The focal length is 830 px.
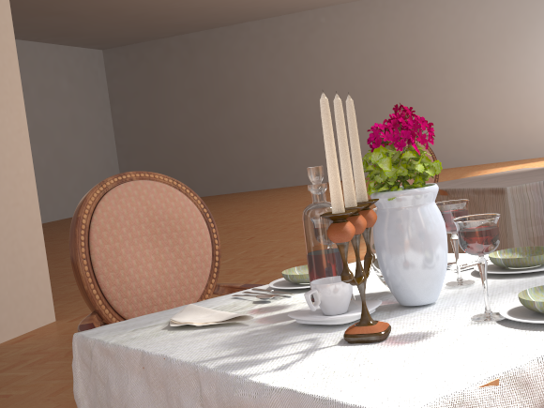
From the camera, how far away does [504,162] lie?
57.8ft

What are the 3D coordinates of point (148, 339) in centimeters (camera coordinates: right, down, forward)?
(-19, 21, 128)

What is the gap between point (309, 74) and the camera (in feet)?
63.1

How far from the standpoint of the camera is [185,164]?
67.6ft

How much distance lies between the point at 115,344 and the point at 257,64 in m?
18.7

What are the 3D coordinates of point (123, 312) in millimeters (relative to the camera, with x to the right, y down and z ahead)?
(-348, 254, 1955)

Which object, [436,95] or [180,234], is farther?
[436,95]

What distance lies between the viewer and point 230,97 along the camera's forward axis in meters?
20.0

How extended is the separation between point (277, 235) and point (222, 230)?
1.70 metres

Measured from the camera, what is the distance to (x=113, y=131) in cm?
2115

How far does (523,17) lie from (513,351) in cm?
1780

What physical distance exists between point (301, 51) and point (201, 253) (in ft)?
57.7

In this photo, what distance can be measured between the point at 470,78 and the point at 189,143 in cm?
692

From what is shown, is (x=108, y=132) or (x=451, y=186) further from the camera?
(x=108, y=132)

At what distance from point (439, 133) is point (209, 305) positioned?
17.4 metres

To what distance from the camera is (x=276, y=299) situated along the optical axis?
146cm

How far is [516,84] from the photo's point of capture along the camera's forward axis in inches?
697

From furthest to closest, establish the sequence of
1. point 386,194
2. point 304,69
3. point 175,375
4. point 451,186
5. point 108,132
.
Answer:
1. point 108,132
2. point 304,69
3. point 451,186
4. point 386,194
5. point 175,375

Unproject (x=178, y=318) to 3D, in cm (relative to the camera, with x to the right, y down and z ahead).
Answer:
(-15, 19, 137)

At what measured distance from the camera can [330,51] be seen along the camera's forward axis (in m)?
19.0

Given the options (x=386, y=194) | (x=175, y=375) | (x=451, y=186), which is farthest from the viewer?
(x=451, y=186)

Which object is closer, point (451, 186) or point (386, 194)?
point (386, 194)

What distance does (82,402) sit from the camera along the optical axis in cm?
139
